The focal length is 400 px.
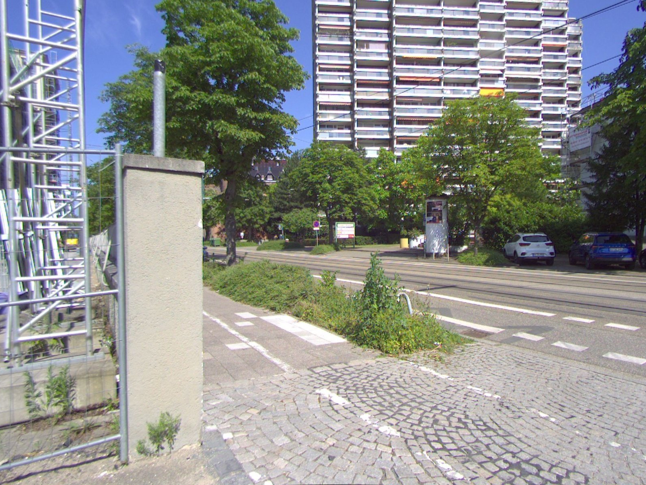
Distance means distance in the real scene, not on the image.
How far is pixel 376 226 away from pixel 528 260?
36354 millimetres

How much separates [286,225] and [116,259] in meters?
55.4

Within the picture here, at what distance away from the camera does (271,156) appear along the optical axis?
46.2 feet

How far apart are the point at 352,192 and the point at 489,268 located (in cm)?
2724

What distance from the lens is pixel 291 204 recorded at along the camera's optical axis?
64.5 m

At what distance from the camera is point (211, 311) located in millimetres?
8079

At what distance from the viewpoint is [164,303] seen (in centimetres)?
903

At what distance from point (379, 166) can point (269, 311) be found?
43024 mm

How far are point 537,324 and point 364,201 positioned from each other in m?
33.0

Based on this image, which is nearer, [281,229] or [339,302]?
[339,302]

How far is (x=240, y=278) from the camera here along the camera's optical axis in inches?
424

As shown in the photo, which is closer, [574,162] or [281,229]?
[574,162]

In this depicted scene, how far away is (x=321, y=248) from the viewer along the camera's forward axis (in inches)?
1449

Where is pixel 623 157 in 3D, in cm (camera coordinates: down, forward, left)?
(-361, 1693, -1320)

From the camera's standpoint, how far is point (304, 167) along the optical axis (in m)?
38.4

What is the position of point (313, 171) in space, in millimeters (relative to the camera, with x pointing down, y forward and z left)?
(-6782, 39566, 912)

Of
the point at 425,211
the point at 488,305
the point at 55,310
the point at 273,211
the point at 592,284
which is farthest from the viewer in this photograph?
the point at 273,211

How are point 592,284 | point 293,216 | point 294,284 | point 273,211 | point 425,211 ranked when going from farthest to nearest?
point 273,211 > point 293,216 > point 425,211 > point 592,284 > point 294,284

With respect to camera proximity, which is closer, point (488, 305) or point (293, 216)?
point (488, 305)

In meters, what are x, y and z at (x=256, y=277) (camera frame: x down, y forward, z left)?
(0.85, 10.12, 1.66)

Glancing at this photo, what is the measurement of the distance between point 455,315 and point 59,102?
7.18 m

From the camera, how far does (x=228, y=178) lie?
14577 millimetres

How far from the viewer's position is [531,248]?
766 inches
